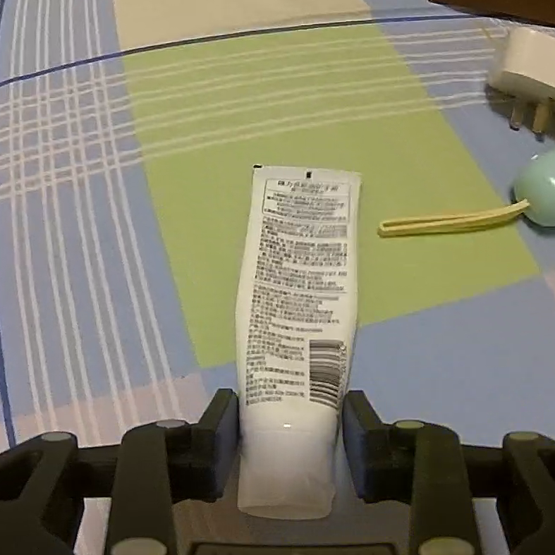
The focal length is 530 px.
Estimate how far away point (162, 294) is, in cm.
19.1
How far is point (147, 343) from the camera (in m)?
0.18
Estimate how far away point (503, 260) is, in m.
0.21
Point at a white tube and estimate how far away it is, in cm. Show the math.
Location: (297, 297)
Opposite edges: (236, 341), (352, 345)
Size in the image = sqrt((352 - 236)**2 + (345 - 341)**2) = 116 px
Real size ~ 3.7 cm
Depth = focal length * real size / size in the image = 530 * 3.7 / 116 = 16.9 cm
